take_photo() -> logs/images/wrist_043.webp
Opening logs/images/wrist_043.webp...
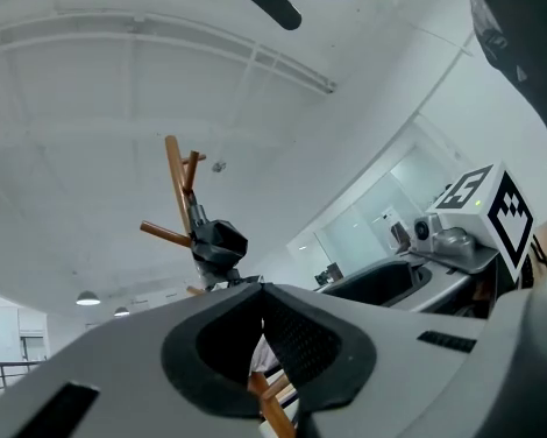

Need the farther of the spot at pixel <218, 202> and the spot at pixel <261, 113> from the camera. the spot at pixel <218, 202>
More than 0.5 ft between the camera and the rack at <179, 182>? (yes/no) yes
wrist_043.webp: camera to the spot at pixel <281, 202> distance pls 11.9 ft
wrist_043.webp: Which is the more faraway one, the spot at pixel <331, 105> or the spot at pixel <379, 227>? the spot at pixel <379, 227>
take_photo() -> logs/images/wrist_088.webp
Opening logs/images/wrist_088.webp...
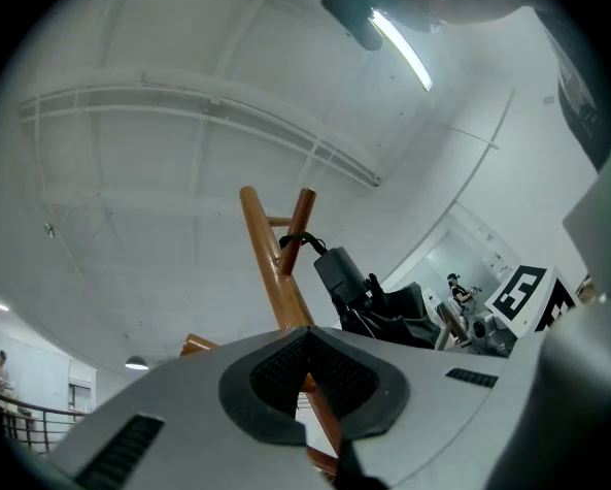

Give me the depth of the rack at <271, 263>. 0.5 ft
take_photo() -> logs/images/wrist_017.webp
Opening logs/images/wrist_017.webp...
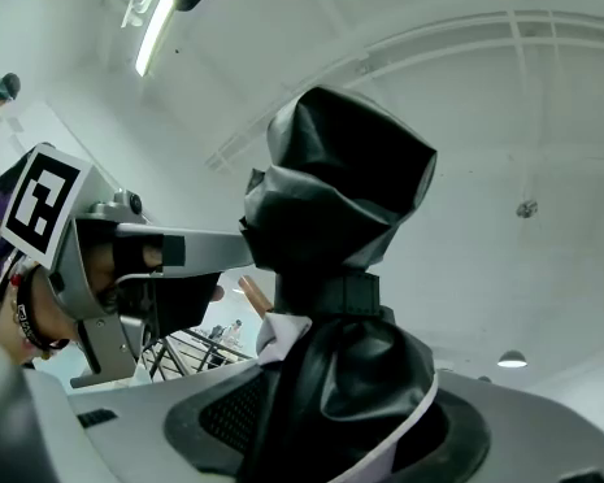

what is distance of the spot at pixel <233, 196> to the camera 12.0 ft
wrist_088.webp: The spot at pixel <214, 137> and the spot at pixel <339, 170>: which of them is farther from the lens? the spot at pixel <339, 170>
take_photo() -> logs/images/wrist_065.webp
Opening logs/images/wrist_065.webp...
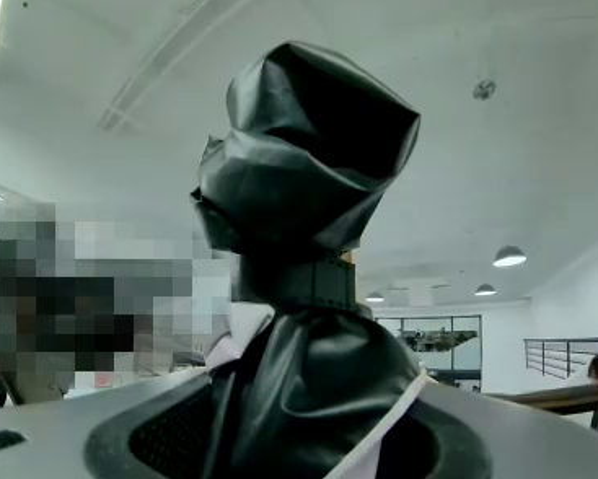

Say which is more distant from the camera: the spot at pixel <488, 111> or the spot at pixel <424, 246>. the spot at pixel <424, 246>
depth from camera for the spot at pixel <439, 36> 5.5 ft
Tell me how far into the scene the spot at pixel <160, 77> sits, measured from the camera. 6.7 ft
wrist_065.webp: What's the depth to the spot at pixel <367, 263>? 20.8 ft
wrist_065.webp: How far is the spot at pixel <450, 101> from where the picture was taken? 7.3 ft
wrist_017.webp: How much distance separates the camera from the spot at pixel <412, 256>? 9.6 ft
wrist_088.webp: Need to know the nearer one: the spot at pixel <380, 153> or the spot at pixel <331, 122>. the spot at pixel <331, 122>
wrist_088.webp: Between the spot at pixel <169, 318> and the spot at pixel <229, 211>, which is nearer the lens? the spot at pixel <229, 211>
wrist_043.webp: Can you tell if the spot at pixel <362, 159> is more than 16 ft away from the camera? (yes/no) no
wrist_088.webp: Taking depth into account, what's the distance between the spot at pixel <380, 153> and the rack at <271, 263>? 9.7 ft
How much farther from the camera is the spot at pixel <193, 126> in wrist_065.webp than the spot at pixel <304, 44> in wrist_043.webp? 4.1 ft
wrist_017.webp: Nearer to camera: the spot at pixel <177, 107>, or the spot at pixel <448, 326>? the spot at pixel <177, 107>
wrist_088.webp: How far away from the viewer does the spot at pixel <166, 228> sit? 6.1 ft
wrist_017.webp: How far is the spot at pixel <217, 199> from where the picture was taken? 11.9 ft
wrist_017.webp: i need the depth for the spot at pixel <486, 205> 5.7 ft
